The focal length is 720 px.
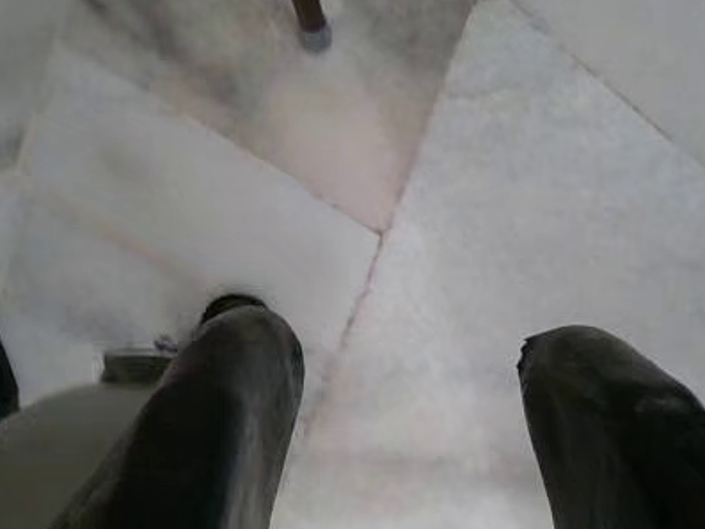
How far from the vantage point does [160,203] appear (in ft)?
2.07

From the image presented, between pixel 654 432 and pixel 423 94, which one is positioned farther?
pixel 423 94

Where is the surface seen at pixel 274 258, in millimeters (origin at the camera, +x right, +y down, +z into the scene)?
(-70, -5, 638)

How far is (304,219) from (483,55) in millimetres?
214

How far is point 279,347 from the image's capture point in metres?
0.09

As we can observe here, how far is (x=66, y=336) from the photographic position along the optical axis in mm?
631

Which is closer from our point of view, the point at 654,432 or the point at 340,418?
the point at 654,432

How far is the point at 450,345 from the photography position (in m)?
0.65

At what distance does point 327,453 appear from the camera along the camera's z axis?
0.65 metres

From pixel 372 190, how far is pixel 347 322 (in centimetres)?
11.9

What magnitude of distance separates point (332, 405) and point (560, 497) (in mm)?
569

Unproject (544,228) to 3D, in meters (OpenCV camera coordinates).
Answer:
(0.172, -0.033, 0.649)

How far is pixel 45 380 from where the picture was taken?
0.63 metres

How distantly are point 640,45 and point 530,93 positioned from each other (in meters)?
0.11

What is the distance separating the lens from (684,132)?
25.71 inches

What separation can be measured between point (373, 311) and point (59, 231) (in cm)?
28.1

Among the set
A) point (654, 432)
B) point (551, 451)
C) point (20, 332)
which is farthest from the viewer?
point (20, 332)

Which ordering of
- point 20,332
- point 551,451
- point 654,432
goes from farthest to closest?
point 20,332 > point 551,451 > point 654,432

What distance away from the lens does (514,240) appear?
648mm

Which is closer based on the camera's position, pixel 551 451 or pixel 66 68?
pixel 551 451

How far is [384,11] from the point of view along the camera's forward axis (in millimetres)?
637

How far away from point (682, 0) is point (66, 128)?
1.826 feet

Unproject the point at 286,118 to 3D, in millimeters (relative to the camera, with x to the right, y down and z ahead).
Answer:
(-58, -127, 636)
